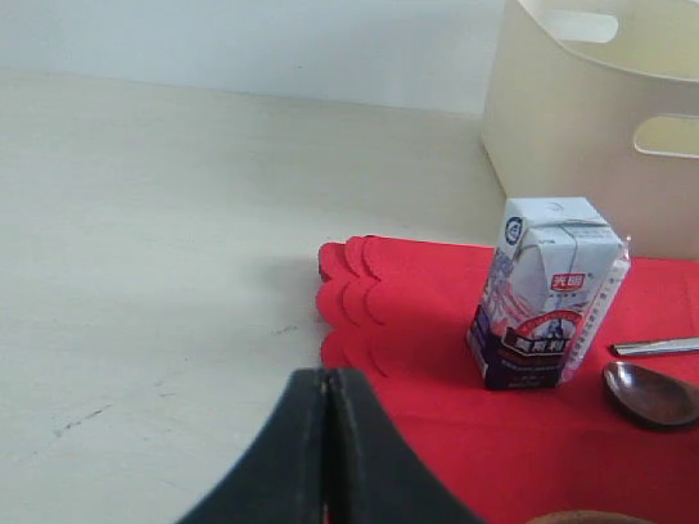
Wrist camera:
Q1. Work out how far pixel (628, 231) is from the camera's viewpoint. Answer in cm.
A1. About 46 cm.

Q2. Depth of pixel (618, 371) from the viewer? Answer in cm.
A2. About 37 cm.

Q3. So which is further, pixel (75, 356) or pixel (240, 516)?
A3. Pixel (75, 356).

Q4. Which sits further from the lens, pixel (22, 459) or pixel (350, 89)?
A4. Pixel (350, 89).

Q5. From where this photo was taken, how far away is pixel (148, 296)? Answer in cm.
A5. About 40 cm.

Q6. I'd like to know the distance between pixel (240, 516) and pixel (628, 231). Answer in cm.
A6. About 45 cm.

Q7. How far apart, point to point, are pixel (75, 356) and pixel (22, 459)? Answer in cm.
A7. About 7 cm.

